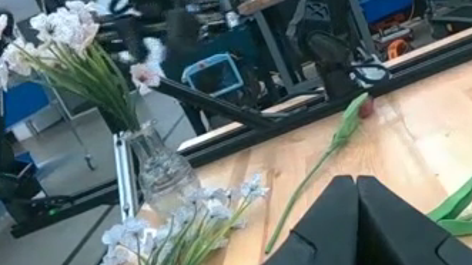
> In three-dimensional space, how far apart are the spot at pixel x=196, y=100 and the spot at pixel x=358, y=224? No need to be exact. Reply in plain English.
Straight-line distance, the spot at pixel x=196, y=100 to the spot at pixel x=358, y=224: 69 centimetres.
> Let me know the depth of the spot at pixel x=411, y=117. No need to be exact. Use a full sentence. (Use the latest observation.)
The spot at pixel x=411, y=117 sits 59 centimetres from the camera.
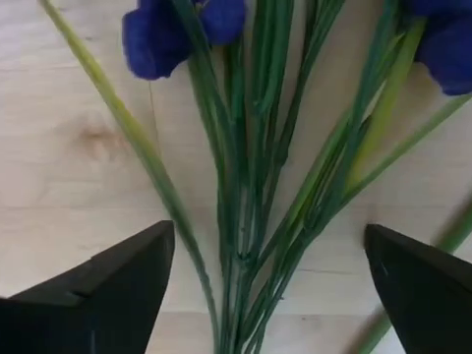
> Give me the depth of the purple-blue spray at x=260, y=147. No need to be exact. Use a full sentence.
The depth at the purple-blue spray at x=260, y=147 is 10 centimetres.
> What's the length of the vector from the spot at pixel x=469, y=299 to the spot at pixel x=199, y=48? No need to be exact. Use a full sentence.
The actual distance between the spot at pixel x=469, y=299 and the spot at pixel x=199, y=48 is close to 9 centimetres.
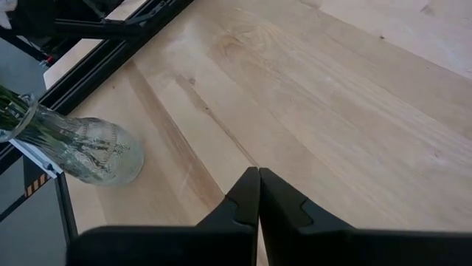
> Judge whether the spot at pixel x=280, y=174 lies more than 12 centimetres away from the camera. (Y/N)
Y
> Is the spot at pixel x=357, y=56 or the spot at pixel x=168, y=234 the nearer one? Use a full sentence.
Between the spot at pixel x=168, y=234 and the spot at pixel x=357, y=56, the nearer to the camera turns out to be the spot at pixel x=168, y=234.
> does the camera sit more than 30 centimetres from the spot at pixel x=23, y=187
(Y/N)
Y
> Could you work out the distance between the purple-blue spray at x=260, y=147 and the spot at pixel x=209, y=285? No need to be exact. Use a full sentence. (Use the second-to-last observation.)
In the real scene, the purple-blue spray at x=260, y=147 and the spot at pixel x=209, y=285 are separated by 6 centimetres, point to point.
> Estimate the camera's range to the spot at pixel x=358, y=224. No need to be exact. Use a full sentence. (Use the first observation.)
From where the picture was taken, the spot at pixel x=358, y=224 is about 8 centimetres away.
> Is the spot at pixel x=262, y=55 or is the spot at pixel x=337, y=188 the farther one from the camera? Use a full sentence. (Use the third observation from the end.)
Between the spot at pixel x=262, y=55 and the spot at pixel x=337, y=188, the one lying at greater depth is the spot at pixel x=262, y=55.
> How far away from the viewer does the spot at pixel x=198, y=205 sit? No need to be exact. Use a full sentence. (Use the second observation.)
Seen from the camera, the spot at pixel x=198, y=205 lies at a depth of 12 centimetres.
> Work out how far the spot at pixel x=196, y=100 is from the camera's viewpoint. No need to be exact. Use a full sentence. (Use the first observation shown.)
The spot at pixel x=196, y=100 appears at a camera distance of 76 centimetres.
